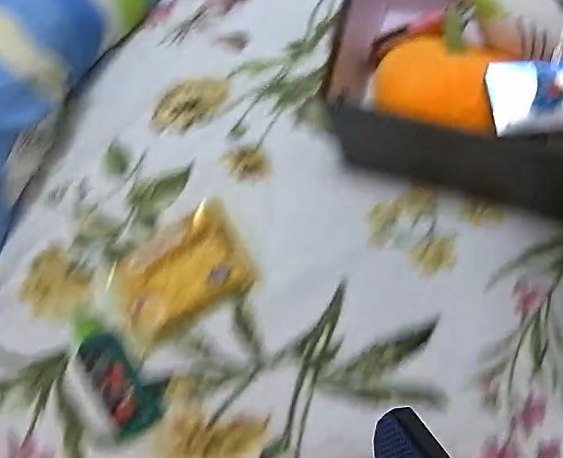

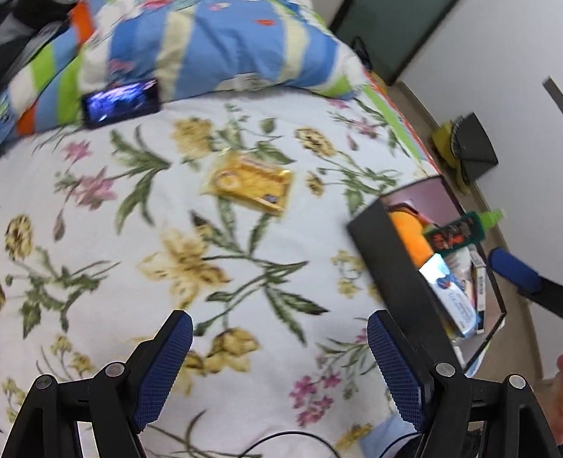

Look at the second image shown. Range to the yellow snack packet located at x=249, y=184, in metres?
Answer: 0.443 m
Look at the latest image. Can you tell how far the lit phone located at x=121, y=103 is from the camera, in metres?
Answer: 0.416 m
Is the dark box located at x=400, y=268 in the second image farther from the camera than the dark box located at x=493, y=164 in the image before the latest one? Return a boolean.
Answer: true
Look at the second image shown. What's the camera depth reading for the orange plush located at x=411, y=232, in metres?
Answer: 0.415 m
